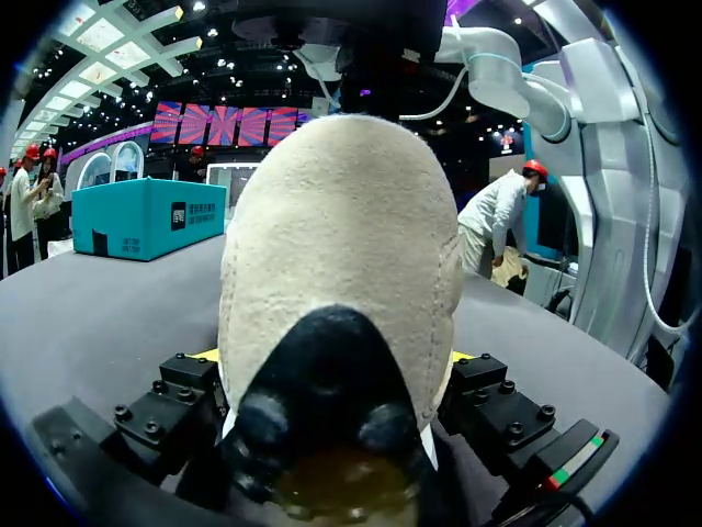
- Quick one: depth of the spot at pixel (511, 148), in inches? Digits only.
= 126.6
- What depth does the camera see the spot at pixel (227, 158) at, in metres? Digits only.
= 4.392
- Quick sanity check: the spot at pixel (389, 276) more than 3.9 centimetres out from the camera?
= Yes
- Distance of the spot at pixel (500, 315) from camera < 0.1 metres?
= No
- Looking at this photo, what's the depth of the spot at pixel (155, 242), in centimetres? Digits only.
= 30.3
